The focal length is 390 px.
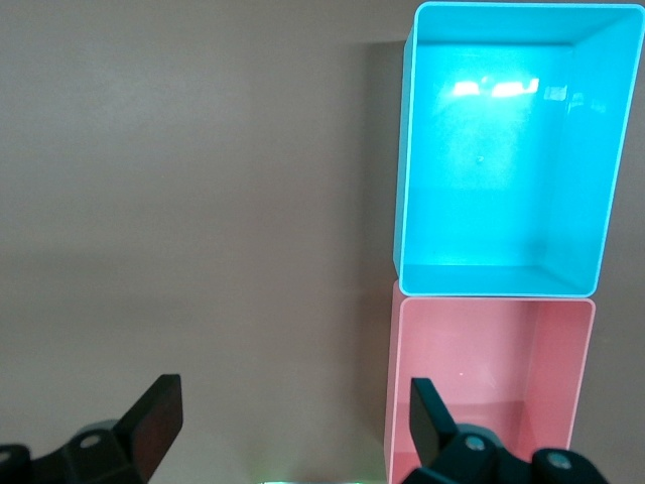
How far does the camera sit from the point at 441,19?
1.392 ft

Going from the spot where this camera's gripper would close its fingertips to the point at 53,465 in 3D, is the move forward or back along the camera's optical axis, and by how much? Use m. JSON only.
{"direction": "back", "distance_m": 0.062}

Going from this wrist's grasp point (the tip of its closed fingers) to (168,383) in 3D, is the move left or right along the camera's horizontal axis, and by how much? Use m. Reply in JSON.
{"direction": "left", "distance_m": 0.045}

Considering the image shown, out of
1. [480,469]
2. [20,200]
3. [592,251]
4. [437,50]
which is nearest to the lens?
[480,469]

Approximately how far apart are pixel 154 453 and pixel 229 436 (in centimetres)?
56.4

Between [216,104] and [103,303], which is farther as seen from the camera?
[103,303]

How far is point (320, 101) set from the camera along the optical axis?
510 millimetres

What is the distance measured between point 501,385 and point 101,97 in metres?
0.71

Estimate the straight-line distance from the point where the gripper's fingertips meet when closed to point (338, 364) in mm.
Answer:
453

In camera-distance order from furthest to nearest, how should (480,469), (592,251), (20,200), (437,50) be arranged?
(20,200) → (437,50) → (592,251) → (480,469)

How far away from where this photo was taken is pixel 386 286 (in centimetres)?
57.0

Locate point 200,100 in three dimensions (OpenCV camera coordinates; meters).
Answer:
(-0.164, -0.188, 0.508)

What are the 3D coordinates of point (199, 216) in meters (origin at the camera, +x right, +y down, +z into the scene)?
(-0.176, -0.038, 0.543)

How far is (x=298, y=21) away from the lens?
1.601 feet

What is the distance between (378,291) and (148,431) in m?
0.47

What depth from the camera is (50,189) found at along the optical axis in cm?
53.3

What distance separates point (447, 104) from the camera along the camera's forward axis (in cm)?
51.2

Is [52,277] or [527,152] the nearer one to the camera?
[527,152]

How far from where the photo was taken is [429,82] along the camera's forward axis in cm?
50.5

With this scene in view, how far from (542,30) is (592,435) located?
2.009 feet

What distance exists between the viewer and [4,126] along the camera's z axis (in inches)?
20.24

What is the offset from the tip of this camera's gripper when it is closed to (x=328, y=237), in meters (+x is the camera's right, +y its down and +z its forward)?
(0.015, -0.068, 0.388)

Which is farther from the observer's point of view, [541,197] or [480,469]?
[541,197]

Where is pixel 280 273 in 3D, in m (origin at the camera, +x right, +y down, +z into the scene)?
(-0.064, 0.043, 0.564)

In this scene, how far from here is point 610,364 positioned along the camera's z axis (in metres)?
0.60

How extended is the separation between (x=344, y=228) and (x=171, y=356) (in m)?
0.33

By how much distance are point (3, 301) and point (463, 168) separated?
690 mm
